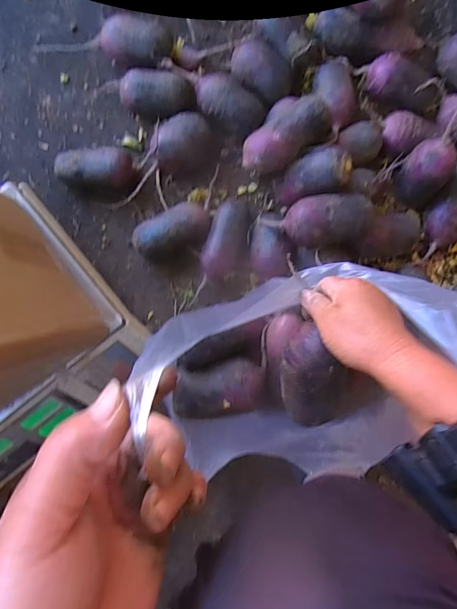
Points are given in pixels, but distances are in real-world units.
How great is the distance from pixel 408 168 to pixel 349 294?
0.995 feet

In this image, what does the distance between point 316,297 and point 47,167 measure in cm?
46.8

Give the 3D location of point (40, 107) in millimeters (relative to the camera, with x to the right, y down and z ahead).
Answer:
(-287, -301, 600)

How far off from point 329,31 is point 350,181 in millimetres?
232

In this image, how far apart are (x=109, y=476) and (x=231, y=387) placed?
0.943 ft

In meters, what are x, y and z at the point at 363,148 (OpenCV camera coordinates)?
(0.190, -0.220, 0.555)

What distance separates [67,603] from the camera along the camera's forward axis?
5.53 inches

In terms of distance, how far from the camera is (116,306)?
0.525 meters

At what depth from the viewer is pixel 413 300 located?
1.155 ft

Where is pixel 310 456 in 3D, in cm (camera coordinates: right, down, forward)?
(7.5, 13.9, 35.9)

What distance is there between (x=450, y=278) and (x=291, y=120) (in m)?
0.350

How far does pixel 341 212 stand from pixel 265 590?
0.441 meters

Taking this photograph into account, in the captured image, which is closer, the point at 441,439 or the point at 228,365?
the point at 441,439

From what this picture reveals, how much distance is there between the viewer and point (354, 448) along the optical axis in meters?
0.376

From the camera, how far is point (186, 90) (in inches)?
22.12

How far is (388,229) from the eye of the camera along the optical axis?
1.812 ft

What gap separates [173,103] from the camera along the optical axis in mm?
556

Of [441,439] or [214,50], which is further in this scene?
[214,50]

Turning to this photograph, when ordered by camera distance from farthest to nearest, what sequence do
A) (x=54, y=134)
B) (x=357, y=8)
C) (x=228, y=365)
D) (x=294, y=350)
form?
1. (x=54, y=134)
2. (x=357, y=8)
3. (x=228, y=365)
4. (x=294, y=350)

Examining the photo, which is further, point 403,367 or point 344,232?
point 344,232

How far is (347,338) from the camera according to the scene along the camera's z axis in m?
0.341

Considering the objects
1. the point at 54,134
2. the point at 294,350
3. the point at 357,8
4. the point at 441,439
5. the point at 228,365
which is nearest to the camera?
the point at 441,439

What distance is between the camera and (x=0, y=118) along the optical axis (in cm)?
59.7
